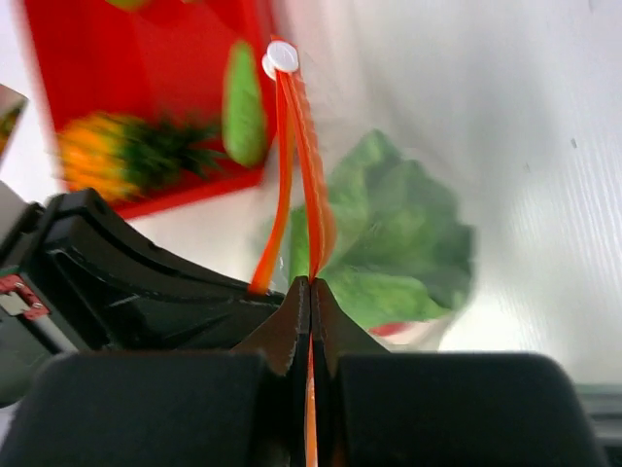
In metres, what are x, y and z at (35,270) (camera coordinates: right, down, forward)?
(-0.105, 0.013, 0.142)

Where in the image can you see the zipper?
(303, 146)

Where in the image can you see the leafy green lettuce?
(398, 243)

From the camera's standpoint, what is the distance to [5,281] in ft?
0.46

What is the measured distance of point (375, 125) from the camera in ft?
1.19

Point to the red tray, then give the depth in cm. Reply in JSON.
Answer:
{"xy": [146, 58], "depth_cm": 46.6}

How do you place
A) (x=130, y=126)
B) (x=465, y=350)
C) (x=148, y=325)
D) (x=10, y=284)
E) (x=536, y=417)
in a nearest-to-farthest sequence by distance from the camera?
1. (x=536, y=417)
2. (x=10, y=284)
3. (x=148, y=325)
4. (x=465, y=350)
5. (x=130, y=126)

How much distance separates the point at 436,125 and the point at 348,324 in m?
0.29

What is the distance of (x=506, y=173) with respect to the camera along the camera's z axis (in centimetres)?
32.1

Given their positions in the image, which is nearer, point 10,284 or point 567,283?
point 10,284

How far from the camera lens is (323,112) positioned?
1.255ft

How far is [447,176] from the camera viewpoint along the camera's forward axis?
34.1cm

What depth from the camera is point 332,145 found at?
0.38 m

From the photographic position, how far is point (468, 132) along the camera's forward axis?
0.33 metres

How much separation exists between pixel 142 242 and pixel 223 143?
0.25m

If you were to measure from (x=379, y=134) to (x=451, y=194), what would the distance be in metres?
0.09

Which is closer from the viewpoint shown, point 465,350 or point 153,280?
point 153,280

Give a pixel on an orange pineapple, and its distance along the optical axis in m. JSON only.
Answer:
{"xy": [107, 156], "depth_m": 0.381}

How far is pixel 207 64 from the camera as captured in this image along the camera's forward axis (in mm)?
430

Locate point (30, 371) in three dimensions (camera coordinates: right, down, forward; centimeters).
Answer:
(-12.4, 5.8, 16.5)

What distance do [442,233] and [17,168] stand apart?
0.67 metres
